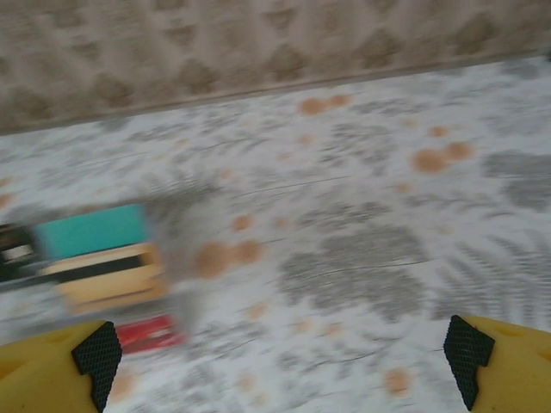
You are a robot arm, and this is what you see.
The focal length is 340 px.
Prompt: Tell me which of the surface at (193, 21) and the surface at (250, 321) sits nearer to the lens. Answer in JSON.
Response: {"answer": "surface at (250, 321)"}

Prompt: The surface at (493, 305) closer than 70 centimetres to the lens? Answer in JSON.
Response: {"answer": true}

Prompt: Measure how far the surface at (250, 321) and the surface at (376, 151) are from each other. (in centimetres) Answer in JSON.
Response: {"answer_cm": 25.8}

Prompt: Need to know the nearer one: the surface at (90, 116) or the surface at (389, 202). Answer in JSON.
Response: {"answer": "surface at (389, 202)"}

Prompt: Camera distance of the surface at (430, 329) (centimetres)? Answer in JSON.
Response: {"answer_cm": 30.0}

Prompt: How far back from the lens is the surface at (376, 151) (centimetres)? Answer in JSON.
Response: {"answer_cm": 42.7}

